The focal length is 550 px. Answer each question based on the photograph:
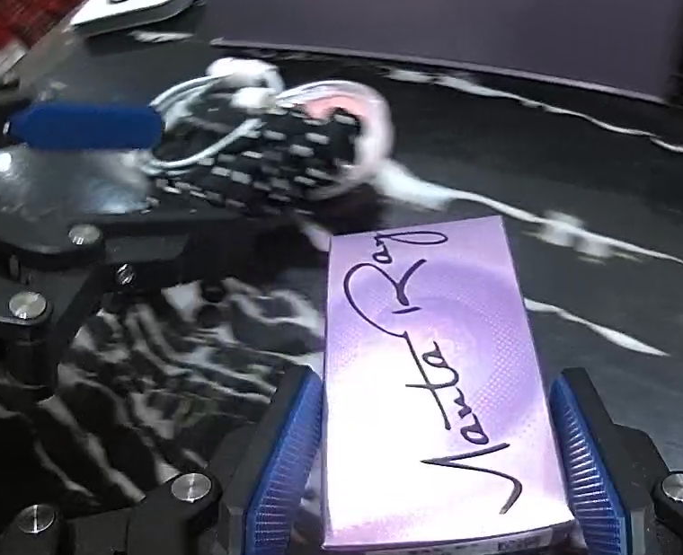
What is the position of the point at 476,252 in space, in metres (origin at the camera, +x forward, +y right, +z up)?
(0.138, 0.034, 0.006)

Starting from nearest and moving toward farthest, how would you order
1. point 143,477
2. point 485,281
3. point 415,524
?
point 415,524 → point 485,281 → point 143,477

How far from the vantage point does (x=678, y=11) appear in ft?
0.467

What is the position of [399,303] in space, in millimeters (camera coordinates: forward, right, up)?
(134, 14, -6)

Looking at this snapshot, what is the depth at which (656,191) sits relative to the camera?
0.516 feet

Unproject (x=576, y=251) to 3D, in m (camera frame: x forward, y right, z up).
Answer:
(0.155, 0.070, 0.007)

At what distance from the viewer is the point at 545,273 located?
0.504 ft

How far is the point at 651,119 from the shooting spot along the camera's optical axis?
0.570 ft

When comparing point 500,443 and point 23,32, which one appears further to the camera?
point 23,32

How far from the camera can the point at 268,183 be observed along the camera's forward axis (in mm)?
172

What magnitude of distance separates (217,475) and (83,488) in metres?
0.097

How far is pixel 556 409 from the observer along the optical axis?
11.0cm

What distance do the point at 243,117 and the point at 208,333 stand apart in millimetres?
79

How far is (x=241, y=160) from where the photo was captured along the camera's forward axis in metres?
0.169

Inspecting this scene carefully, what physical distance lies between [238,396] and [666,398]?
0.389 ft

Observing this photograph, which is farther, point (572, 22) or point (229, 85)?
point (229, 85)

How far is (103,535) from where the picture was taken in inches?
3.08

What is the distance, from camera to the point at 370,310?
0.135m

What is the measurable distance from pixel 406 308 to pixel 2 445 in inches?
6.24

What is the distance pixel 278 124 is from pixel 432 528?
4.86 inches

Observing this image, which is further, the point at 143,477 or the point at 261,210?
the point at 261,210

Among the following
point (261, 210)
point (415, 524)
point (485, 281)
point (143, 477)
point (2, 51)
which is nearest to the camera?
point (415, 524)

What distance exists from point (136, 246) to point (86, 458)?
0.082 m
